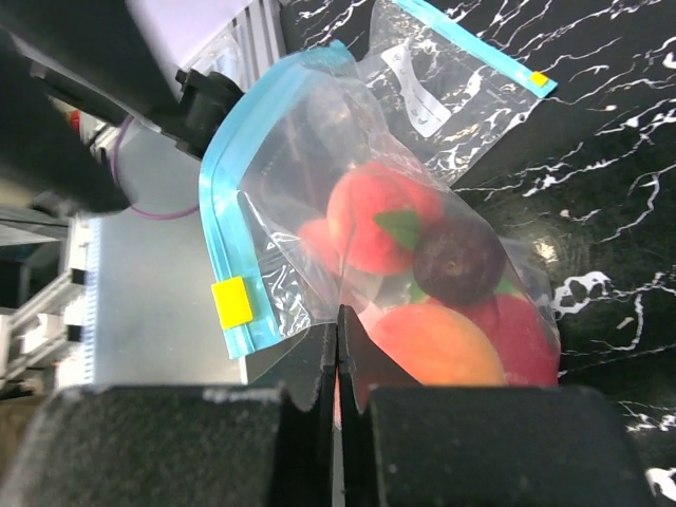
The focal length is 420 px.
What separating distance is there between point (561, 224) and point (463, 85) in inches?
6.74

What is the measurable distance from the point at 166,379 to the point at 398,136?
0.430m

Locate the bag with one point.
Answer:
[306,158]

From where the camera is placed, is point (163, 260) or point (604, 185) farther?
point (163, 260)

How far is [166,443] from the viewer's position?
1.25 inches

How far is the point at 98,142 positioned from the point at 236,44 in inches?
17.09

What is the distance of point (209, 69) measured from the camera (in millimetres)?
682

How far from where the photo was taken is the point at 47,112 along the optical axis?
11.4 centimetres

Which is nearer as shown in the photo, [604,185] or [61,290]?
[604,185]

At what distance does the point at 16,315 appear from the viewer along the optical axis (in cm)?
85.7

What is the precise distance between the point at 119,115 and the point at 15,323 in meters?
0.484

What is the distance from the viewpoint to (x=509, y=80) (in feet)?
1.227

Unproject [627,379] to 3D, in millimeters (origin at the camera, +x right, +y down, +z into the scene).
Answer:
(192, 82, 274)

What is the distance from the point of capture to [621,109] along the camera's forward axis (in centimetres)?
31.6

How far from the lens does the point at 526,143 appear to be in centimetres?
35.2

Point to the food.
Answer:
(438, 343)

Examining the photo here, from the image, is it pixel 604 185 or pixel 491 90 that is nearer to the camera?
pixel 604 185

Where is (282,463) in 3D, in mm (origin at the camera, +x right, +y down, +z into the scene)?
(-6, 20, 41)

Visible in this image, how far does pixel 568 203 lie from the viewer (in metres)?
0.322
